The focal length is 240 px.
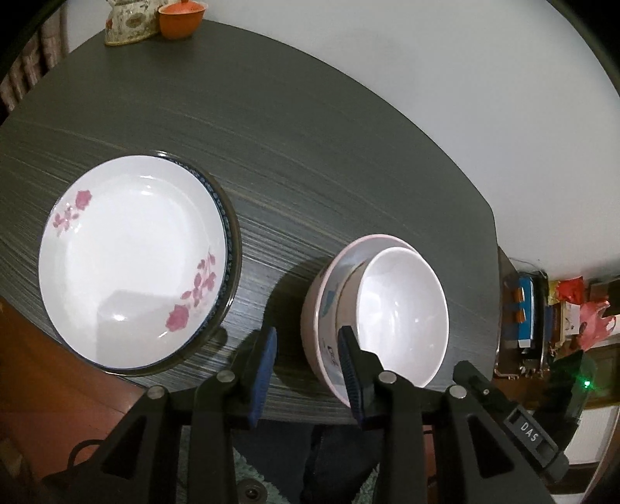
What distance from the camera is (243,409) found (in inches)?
2.55

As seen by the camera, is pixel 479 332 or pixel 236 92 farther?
pixel 479 332

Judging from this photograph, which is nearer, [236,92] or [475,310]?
[236,92]

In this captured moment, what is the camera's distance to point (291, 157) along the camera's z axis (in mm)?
264

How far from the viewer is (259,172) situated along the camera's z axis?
0.790 feet

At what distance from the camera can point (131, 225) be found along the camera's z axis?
0.162 m

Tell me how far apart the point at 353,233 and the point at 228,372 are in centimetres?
23.4

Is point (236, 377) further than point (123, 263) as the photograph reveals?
No

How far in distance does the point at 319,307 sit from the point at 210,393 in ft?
0.337

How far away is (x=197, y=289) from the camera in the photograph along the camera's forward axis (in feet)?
0.573

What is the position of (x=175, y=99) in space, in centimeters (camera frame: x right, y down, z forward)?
(-16.5, -20.9, 20.7)

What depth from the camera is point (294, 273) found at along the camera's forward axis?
237 mm

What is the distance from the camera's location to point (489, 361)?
0.422 meters

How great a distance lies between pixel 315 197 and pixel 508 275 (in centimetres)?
99.1

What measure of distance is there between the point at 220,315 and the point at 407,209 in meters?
0.310

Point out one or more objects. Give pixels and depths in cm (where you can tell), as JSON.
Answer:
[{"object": "blue-rimmed plate", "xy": [229, 236], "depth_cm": 18.7}, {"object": "orange cup", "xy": [179, 19]}, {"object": "pink bowl", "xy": [310, 330], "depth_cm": 15.8}, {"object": "bench", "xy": [310, 135], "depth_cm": 28.5}]

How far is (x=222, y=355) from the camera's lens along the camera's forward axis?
7.51 inches

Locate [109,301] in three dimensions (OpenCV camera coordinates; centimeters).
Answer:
(-16.4, 2.8, 14.5)
